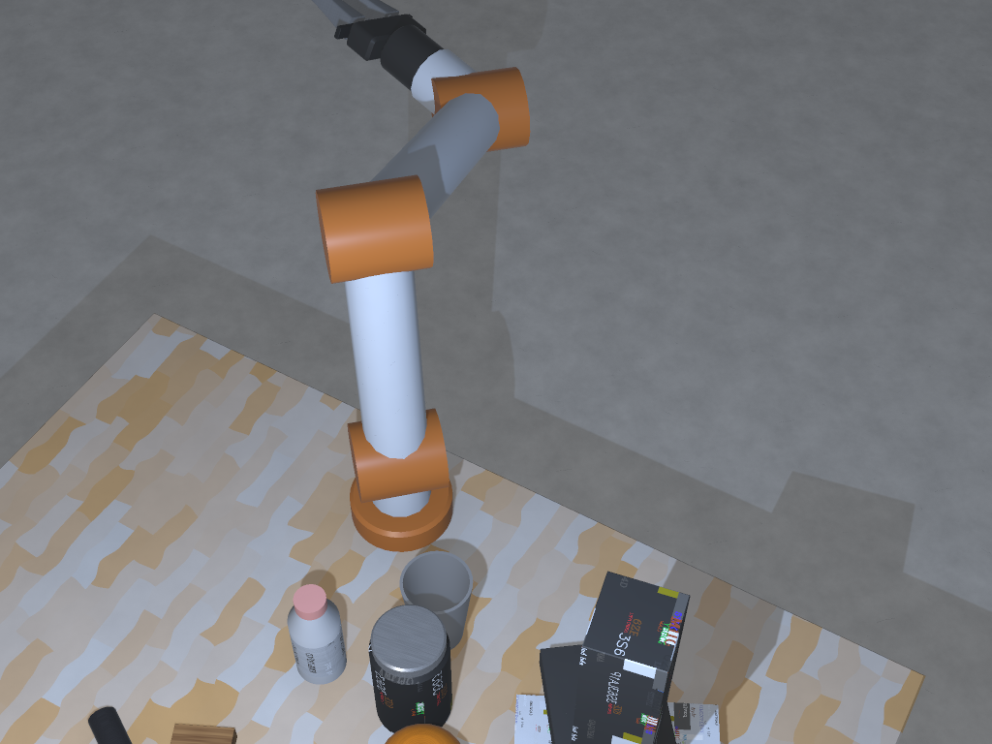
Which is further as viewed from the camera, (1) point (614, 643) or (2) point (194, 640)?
(2) point (194, 640)

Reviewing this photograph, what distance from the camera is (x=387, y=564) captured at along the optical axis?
1.416m

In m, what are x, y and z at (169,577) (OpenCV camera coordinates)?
(-0.332, 0.209, 1.404)

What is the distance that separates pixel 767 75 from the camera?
2926 millimetres

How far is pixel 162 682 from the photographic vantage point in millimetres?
1330

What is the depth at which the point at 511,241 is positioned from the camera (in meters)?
2.603

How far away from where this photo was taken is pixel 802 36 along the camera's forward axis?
9.882 ft

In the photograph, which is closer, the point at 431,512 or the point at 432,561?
the point at 432,561

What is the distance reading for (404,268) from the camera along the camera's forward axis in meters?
1.184

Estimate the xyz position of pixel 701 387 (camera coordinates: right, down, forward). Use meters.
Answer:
(0.354, 0.026, 2.380)

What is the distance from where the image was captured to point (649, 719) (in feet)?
3.590

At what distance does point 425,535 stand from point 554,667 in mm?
211

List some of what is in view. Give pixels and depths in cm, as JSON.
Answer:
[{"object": "bottle", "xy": [316, 635], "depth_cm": 126.3}, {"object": "box", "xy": [628, 662], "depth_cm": 103.8}]

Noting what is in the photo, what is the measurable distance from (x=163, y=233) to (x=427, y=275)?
51.4 cm

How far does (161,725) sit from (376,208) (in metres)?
0.536

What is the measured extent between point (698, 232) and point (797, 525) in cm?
66.9

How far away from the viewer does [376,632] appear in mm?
1215

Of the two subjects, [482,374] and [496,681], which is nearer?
[496,681]
